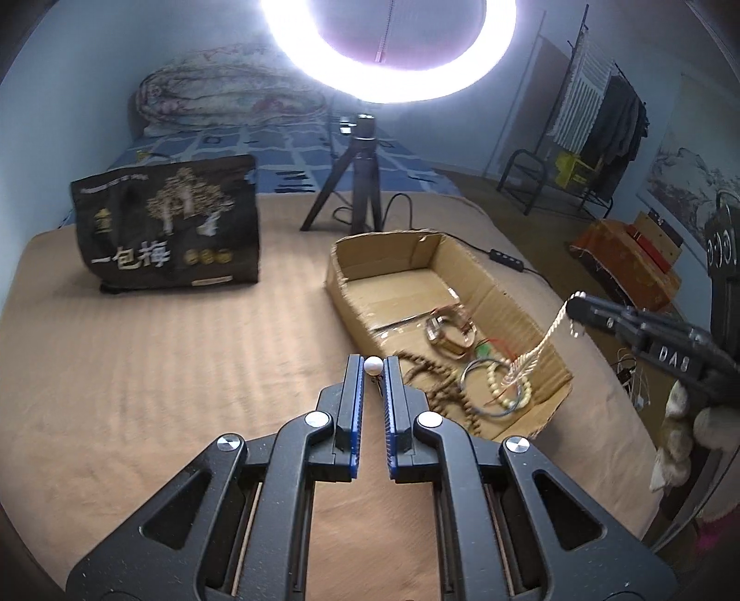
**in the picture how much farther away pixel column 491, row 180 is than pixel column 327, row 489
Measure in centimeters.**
180.1 cm.

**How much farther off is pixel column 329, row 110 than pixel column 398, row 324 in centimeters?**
60.1 cm.

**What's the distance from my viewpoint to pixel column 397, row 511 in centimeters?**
17.8 cm.

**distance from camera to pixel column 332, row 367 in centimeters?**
26.4 cm.

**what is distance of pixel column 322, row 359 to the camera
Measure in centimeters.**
26.7 cm.

